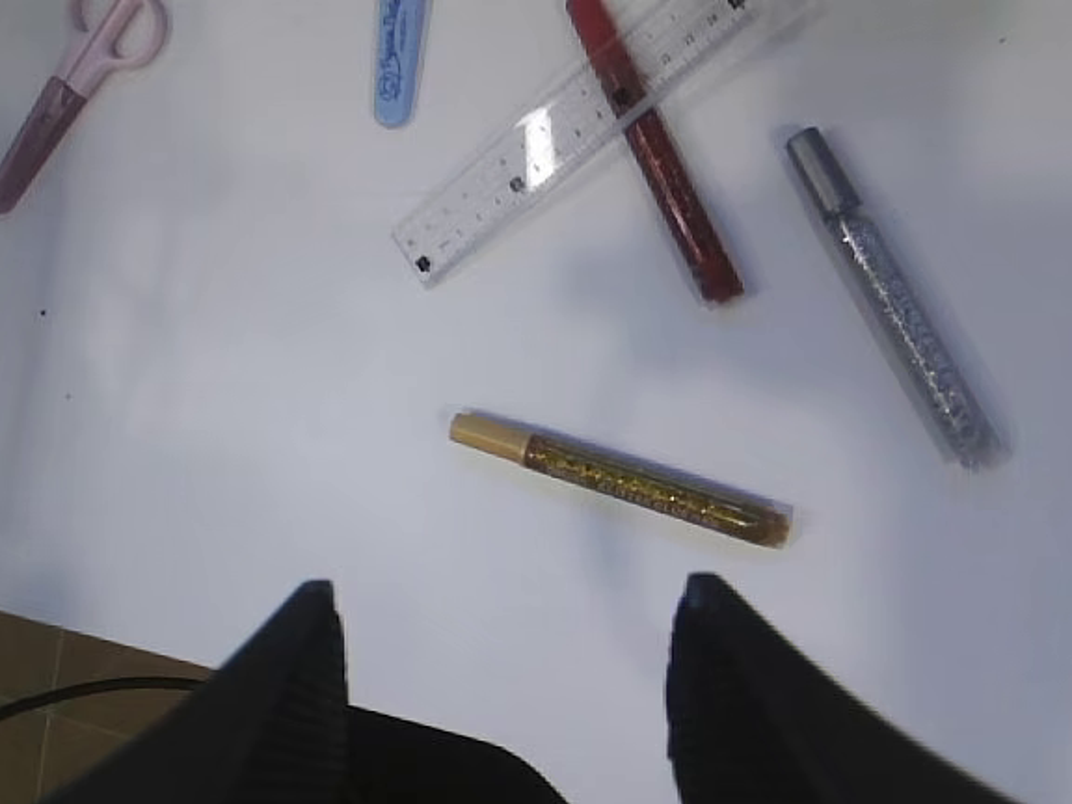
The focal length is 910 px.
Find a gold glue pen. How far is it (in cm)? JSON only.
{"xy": [752, 520], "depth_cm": 32.1}
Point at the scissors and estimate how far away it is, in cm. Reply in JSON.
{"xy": [93, 56], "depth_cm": 41.2}
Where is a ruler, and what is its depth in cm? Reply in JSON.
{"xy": [540, 149], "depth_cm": 35.0}
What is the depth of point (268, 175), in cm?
39.2
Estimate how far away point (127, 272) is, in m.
0.411
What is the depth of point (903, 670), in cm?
31.7
